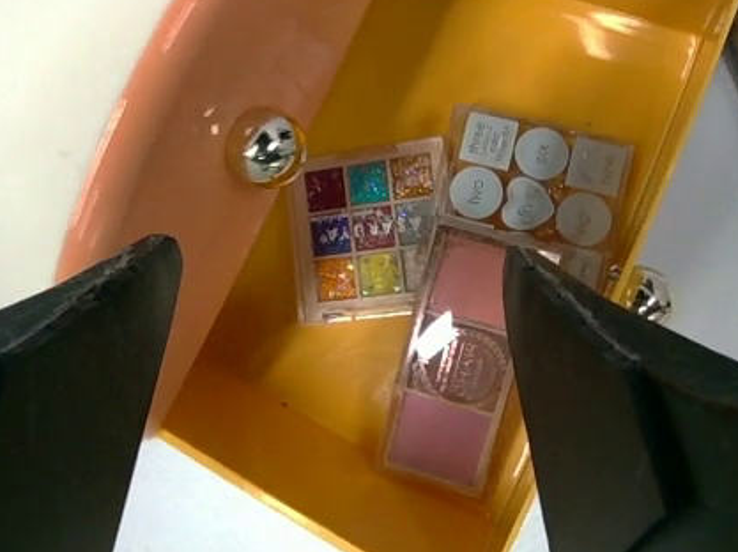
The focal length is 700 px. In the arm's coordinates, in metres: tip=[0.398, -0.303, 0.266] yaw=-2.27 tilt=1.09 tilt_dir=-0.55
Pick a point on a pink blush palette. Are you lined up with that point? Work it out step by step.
Pink blush palette: at (462, 360)
Going straight down, the gripper lands at: (435, 279)
Offset right in the picture: about 0.008 m
Offset up in the picture: about -0.030 m
Picture right, in the arm's axes = (cos(yaw), sin(yaw)) = (cos(-2.27), sin(-2.27)) = (-0.644, -0.765)
Picture up, in the arm's axes = (-sin(yaw), cos(yaw)) = (0.765, -0.644)
Move = offset right * picture right + offset up * picture up = 0.008 * (-0.644, -0.765) + (-0.030) * (0.765, -0.644) = (-0.028, 0.013) m
New position = tip + move = (0.398, -0.303) + (-0.028, 0.013) = (0.370, -0.290) m
Length of the move = sqrt((-0.028)^2 + 0.013^2) = 0.031 m
Lined up (within 0.02 m)? 0.031 >= 0.02, so no
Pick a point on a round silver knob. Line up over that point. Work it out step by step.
Round silver knob: at (268, 147)
Going straight down, the gripper lands at: (435, 279)
Offset right in the picture: about -0.029 m
Offset up in the picture: about 0.032 m
Picture right, in the arm's axes = (cos(yaw), sin(yaw)) = (cos(-2.27), sin(-2.27)) = (-0.644, -0.765)
Picture up, in the arm's axes = (-sin(yaw), cos(yaw)) = (0.765, -0.644)
Move = offset right * picture right + offset up * picture up = -0.029 * (-0.644, -0.765) + 0.032 * (0.765, -0.644) = (0.043, 0.002) m
New position = tip + move = (0.398, -0.303) + (0.043, 0.002) = (0.441, -0.301) m
Length of the move = sqrt(0.043^2 + 0.002^2) = 0.043 m
Already lined up (within 0.02 m)? 0.043 >= 0.02, so no
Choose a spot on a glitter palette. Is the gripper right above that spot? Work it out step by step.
Glitter palette: at (369, 229)
Going straight down, the gripper lands at: (435, 279)
Offset right in the picture: about -0.031 m
Offset up in the picture: about 0.022 m
Picture right, in the arm's axes = (cos(yaw), sin(yaw)) = (cos(-2.27), sin(-2.27)) = (-0.644, -0.765)
Picture up, in the arm's axes = (-sin(yaw), cos(yaw)) = (0.765, -0.644)
Move = offset right * picture right + offset up * picture up = -0.031 * (-0.644, -0.765) + 0.022 * (0.765, -0.644) = (0.037, 0.010) m
New position = tip + move = (0.398, -0.303) + (0.037, 0.010) = (0.435, -0.293) m
Length of the move = sqrt(0.037^2 + 0.010^2) = 0.038 m
Lined up (within 0.02 m)? 0.038 >= 0.02, so no
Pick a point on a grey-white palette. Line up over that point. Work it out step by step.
Grey-white palette: at (540, 179)
Going straight down, the gripper lands at: (435, 279)
Offset right in the picture: about 0.039 m
Offset up in the picture: about 0.037 m
Picture right, in the arm's axes = (cos(yaw), sin(yaw)) = (cos(-2.27), sin(-2.27)) = (-0.644, -0.765)
Picture up, in the arm's axes = (-sin(yaw), cos(yaw)) = (0.765, -0.644)
Move = offset right * picture right + offset up * picture up = 0.039 * (-0.644, -0.765) + 0.037 * (0.765, -0.644) = (0.003, -0.054) m
New position = tip + move = (0.398, -0.303) + (0.003, -0.054) = (0.401, -0.357) m
Length of the move = sqrt(0.003^2 + (-0.054)^2) = 0.054 m
Already lined up (within 0.02 m)? 0.054 >= 0.02, so no
